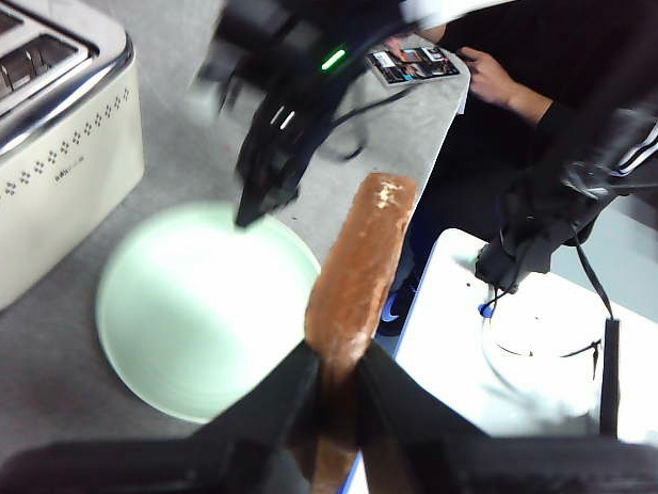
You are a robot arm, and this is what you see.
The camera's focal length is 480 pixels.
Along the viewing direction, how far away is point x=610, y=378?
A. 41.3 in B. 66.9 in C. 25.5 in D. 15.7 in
D.

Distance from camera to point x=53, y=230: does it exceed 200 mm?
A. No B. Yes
B.

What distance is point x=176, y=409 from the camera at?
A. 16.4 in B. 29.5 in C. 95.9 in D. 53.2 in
A.

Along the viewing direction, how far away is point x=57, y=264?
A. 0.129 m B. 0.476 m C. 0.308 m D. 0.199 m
B.

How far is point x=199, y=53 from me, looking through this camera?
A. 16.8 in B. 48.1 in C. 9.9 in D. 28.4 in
D.

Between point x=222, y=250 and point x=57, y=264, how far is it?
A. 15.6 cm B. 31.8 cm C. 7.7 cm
A.

